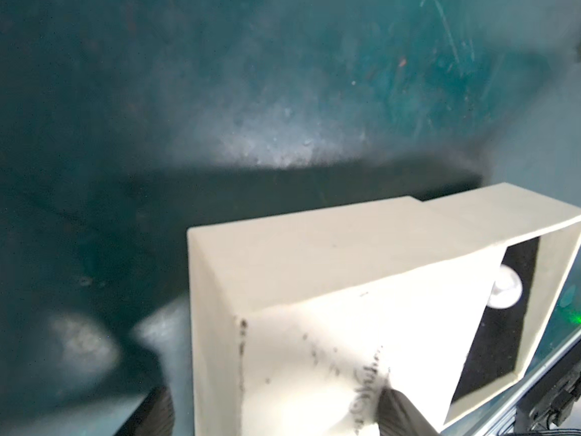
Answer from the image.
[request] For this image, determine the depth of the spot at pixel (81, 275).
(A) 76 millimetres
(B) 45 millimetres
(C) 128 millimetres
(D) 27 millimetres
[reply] A
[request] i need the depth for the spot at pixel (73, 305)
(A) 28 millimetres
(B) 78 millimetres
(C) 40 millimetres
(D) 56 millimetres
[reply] B
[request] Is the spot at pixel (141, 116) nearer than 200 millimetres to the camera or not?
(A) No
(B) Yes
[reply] B
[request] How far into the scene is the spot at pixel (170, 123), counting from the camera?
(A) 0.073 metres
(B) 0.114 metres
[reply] A
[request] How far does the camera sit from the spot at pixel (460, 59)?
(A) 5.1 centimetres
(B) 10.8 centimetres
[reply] B
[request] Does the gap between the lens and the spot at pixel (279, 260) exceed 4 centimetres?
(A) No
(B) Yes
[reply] B
